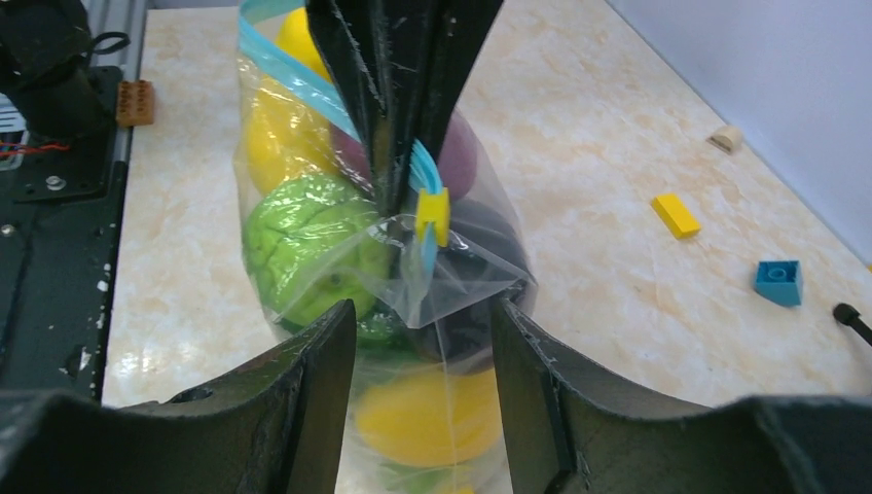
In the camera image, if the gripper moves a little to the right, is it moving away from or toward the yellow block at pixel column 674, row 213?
toward
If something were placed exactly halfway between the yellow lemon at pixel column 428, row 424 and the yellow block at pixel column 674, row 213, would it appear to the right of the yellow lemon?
yes
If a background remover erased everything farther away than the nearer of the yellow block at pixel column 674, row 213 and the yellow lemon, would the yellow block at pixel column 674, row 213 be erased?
yes
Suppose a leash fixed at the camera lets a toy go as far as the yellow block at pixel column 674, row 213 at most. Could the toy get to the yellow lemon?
yes
